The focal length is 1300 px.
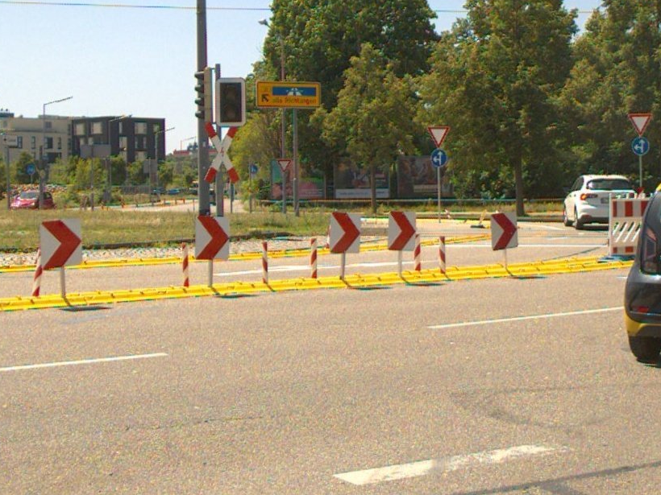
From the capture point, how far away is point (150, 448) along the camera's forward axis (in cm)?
736

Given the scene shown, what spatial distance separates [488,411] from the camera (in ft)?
27.8

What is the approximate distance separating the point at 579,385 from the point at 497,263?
11.7 m

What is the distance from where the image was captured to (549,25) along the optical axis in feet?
208

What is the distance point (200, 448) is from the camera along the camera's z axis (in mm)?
7350

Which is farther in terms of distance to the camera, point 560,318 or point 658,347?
point 560,318

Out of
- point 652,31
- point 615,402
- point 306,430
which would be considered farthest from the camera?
point 652,31

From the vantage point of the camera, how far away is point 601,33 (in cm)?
6084

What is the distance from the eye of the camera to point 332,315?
13.7 meters

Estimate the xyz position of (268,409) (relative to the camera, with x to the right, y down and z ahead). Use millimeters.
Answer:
(-401, 992, 8464)

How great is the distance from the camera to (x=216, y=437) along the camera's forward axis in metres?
7.67

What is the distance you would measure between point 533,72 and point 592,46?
11.5 feet

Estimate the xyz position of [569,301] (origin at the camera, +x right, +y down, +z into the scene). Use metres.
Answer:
(2.77, 0.59, 15.08)

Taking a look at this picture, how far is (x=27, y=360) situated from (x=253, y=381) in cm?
206

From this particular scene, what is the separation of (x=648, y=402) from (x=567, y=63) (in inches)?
2212

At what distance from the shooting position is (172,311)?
14065 millimetres

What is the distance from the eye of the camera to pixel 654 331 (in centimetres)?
969

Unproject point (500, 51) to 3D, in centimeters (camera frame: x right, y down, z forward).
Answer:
(815, -891, 6173)

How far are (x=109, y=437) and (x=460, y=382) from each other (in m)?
2.86

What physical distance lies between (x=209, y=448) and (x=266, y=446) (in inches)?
12.5

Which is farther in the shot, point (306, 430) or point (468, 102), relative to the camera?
point (468, 102)

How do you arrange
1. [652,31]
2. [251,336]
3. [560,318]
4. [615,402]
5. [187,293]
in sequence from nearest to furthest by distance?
[615,402], [251,336], [560,318], [187,293], [652,31]

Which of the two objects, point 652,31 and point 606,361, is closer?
point 606,361
